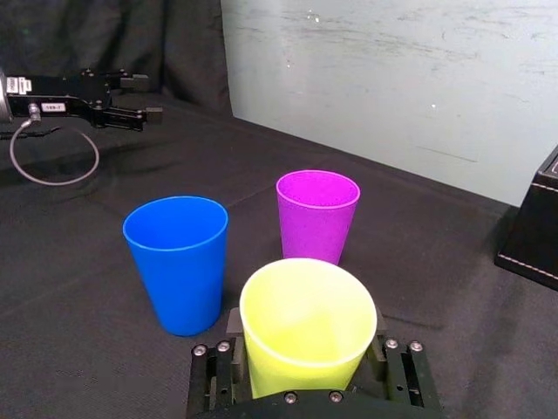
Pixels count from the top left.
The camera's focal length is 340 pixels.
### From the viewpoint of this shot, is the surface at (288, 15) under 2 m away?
Yes

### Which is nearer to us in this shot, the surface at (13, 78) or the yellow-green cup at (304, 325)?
yellow-green cup at (304, 325)

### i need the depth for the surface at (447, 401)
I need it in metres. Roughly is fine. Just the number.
0.21

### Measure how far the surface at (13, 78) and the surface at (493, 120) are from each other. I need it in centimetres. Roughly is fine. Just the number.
72

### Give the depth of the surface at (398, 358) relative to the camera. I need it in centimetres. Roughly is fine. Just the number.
15

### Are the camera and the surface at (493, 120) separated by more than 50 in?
No

